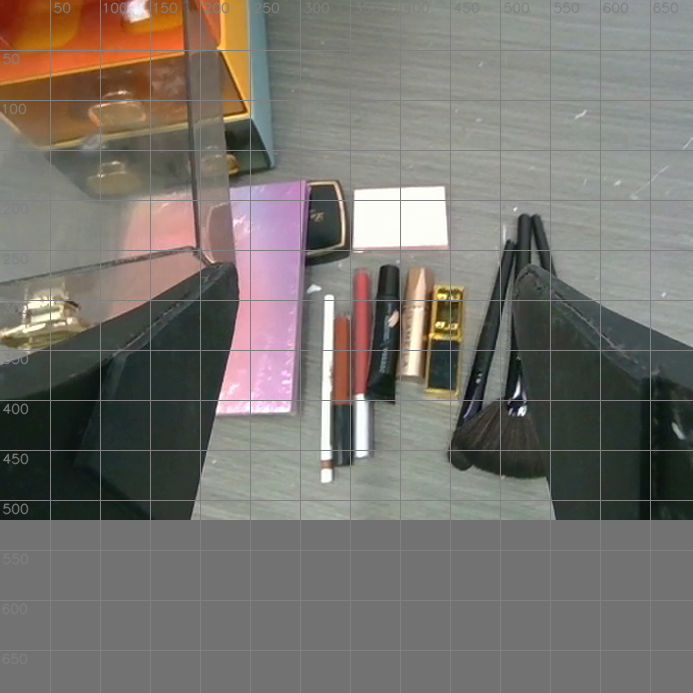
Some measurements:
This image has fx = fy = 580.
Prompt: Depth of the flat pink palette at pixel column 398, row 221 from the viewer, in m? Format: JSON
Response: {"result_m": 0.449}

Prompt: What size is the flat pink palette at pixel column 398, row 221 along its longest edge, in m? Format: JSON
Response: {"result_m": 0.074}

